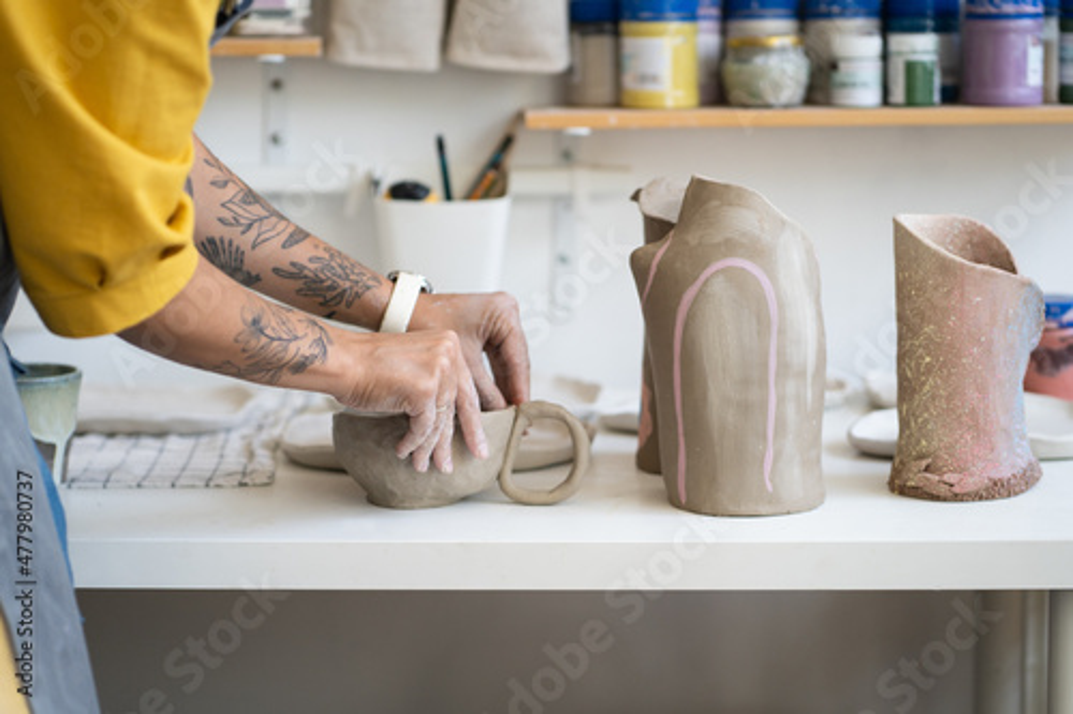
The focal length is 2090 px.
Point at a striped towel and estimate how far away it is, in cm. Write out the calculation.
Location: (189, 453)
Endpoints: (69, 474), (318, 397)
Span in the image = √((318 - 69)² + (474 - 397)²) = 261 px
True span ≈ 22.8 cm
Distance = focal length · true span / span in the image = 2090 · 22.8 / 261 = 182.6 cm
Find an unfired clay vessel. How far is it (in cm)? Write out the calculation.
Location: (735, 354)
Endpoints: (717, 183), (752, 513)
Span in the image = √((752 - 717)² + (513 - 183)²) = 332 px
True span ≈ 25.1 cm
Distance = focal length · true span / span in the image = 2090 · 25.1 / 332 = 158.0 cm
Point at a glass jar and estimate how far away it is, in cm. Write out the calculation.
Location: (767, 71)
Endpoints: (724, 71), (807, 71)
Span in the image = 807 - 724 = 83 px
True span ≈ 8.1 cm
Distance = focal length · true span / span in the image = 2090 · 8.1 / 83 = 204.0 cm
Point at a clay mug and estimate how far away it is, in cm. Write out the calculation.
Location: (468, 470)
Endpoints: (340, 462), (589, 455)
Span in the image = √((589 - 340)² + (462 - 455)²) = 249 px
True span ≈ 19.4 cm
Distance = focal length · true span / span in the image = 2090 · 19.4 / 249 = 162.8 cm
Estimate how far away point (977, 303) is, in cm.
160.7
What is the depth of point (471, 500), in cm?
166.5
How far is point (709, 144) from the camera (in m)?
2.178
